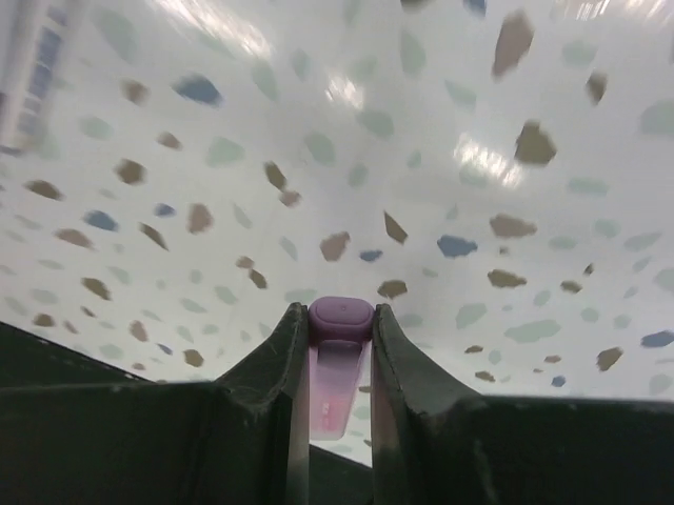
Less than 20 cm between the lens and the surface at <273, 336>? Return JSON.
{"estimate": true}
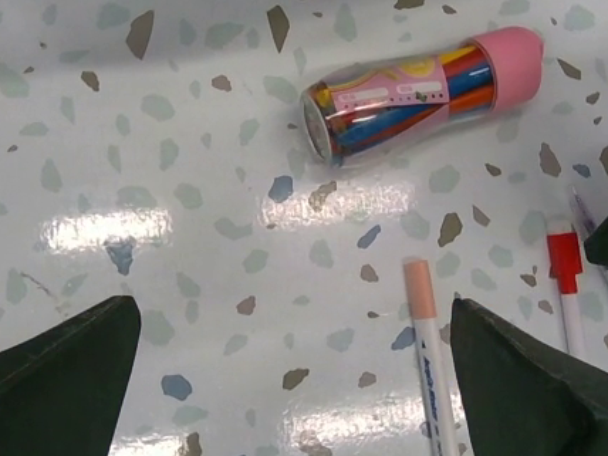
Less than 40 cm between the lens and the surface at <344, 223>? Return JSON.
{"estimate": true}
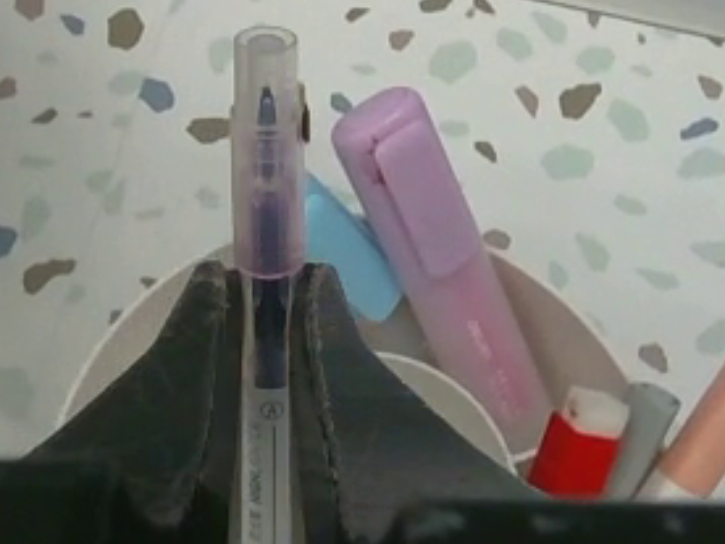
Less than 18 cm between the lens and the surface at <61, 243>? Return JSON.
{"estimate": false}
